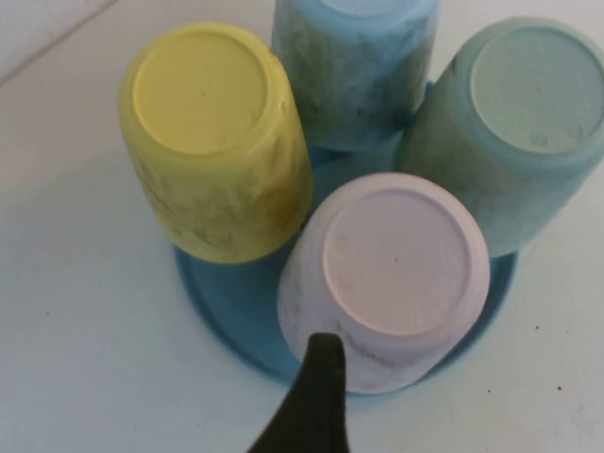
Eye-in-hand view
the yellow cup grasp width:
6.0 cm.
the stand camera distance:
33.2 cm.
